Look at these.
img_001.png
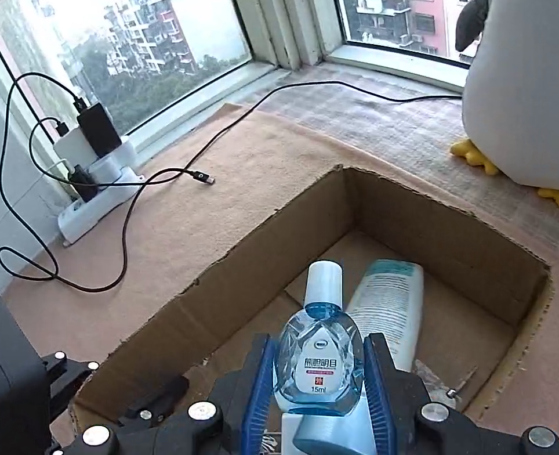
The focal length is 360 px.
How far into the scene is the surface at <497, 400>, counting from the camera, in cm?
16.6 centimetres
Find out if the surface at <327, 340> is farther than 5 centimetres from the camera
yes
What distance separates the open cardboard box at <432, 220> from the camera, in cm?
21.0 centimetres
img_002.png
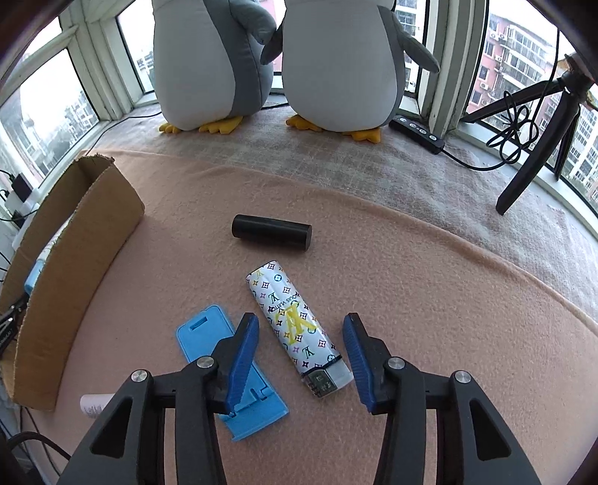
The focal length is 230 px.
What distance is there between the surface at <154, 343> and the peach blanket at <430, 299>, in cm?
18.2 centimetres
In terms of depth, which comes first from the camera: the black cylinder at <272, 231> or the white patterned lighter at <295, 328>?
the white patterned lighter
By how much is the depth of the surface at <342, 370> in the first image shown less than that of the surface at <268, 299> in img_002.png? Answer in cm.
2.4 centimetres
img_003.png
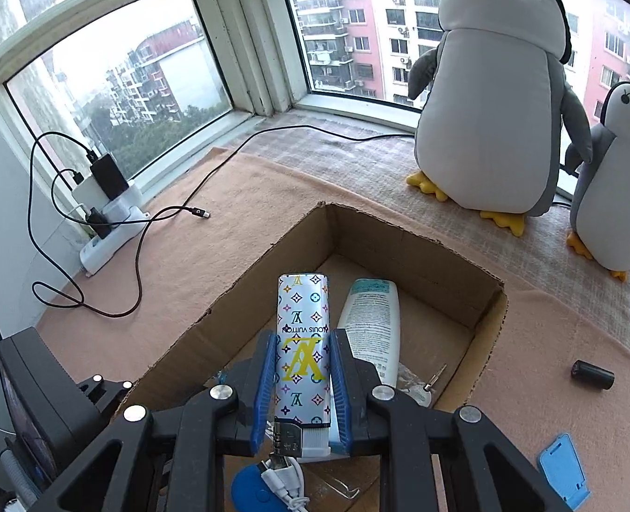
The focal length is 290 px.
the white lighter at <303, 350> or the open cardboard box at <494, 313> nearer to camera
the white lighter
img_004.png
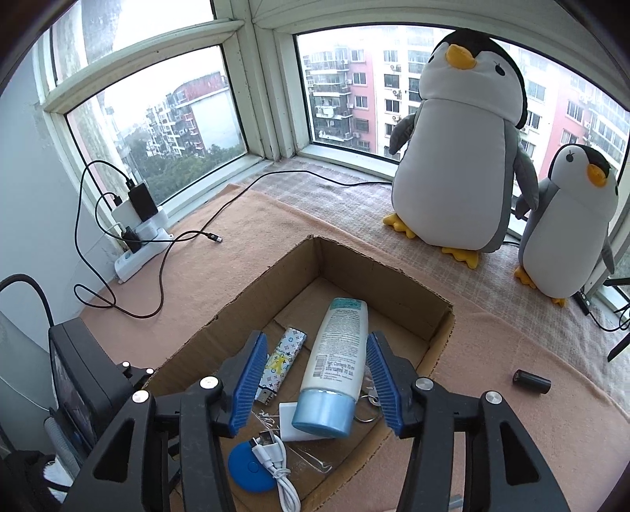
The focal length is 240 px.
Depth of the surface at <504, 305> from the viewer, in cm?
23.7 centimetres
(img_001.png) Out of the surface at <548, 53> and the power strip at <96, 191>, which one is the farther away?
the power strip at <96, 191>
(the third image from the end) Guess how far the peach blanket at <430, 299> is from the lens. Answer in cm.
12.7 centimetres
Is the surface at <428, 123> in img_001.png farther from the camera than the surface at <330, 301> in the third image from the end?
yes
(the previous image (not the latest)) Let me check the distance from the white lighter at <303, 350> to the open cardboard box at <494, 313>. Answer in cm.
14.1 centimetres
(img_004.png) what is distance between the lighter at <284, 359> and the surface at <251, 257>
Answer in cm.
16.8 centimetres
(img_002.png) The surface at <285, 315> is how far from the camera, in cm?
12.0 centimetres
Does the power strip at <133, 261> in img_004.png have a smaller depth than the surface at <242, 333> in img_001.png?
no
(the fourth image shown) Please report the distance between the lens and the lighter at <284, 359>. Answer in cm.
22.0 centimetres
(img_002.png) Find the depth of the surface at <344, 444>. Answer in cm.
9.2 centimetres
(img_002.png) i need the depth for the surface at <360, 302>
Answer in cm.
13.1 centimetres
